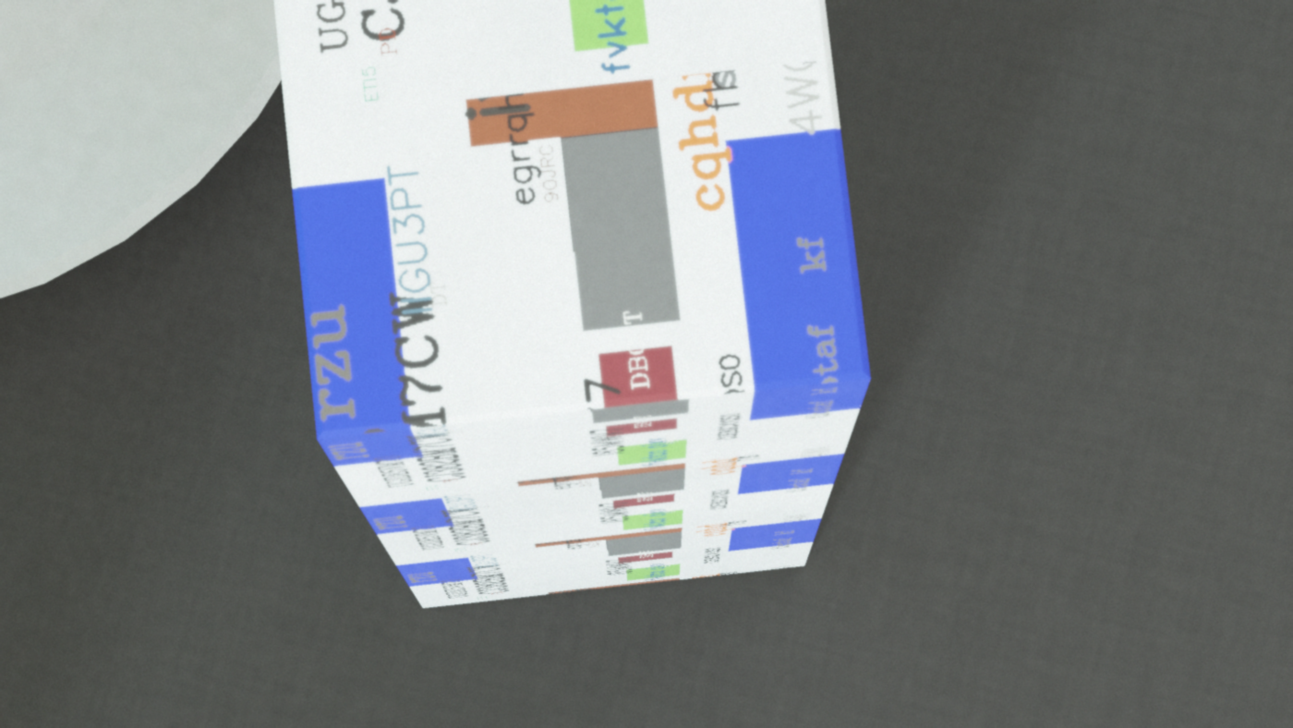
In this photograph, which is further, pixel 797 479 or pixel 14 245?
pixel 14 245

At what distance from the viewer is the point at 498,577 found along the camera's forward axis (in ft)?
2.139

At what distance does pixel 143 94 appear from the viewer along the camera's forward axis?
2.259ft

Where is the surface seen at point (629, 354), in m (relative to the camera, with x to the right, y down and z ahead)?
(-0.002, -0.001, 0.475)

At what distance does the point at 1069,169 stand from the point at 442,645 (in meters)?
0.139

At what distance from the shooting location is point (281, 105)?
0.702m

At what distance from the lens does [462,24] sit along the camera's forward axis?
18.93 inches

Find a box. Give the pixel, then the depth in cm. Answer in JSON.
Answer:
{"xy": [574, 283], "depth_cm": 47.6}

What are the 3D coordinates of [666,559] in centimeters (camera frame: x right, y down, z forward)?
(0.3, 3.2, 65.2)

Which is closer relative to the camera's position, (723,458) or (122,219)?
(723,458)

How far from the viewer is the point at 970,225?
0.698m

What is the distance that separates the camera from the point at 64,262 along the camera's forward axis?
67.2cm

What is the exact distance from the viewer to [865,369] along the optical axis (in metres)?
0.475

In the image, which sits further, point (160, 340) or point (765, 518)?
point (160, 340)

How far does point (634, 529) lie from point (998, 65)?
14.1cm

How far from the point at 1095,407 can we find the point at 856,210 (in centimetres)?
5.5

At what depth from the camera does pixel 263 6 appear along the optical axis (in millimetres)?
684

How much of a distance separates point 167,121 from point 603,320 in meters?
0.224
